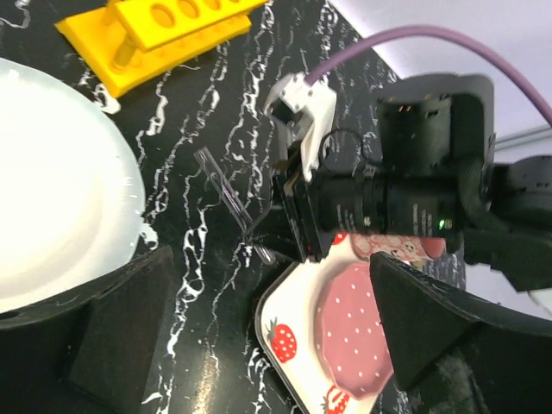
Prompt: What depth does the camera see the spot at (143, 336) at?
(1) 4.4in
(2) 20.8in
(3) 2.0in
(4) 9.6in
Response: 1

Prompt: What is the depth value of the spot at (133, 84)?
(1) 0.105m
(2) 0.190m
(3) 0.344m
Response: 3

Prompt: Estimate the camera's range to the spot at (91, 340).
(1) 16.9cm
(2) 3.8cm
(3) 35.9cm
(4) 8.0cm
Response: 4

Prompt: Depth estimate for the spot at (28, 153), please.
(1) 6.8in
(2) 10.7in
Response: 2

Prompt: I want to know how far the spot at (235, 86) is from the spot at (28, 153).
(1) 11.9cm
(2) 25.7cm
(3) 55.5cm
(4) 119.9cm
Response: 2

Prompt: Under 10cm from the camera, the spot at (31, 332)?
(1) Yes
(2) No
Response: 1

